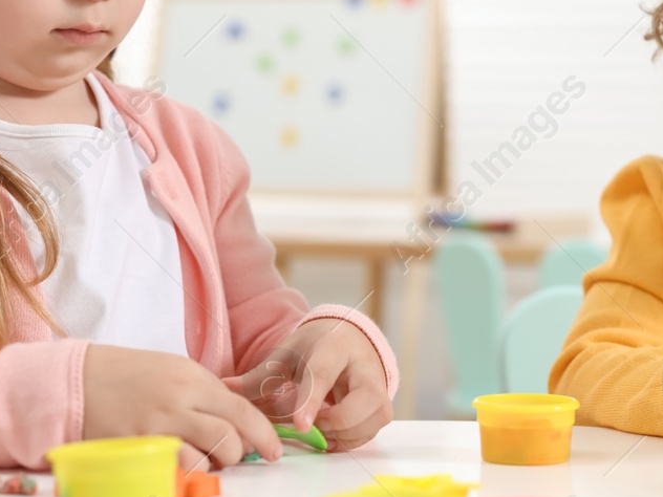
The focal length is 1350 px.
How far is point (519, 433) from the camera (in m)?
0.864
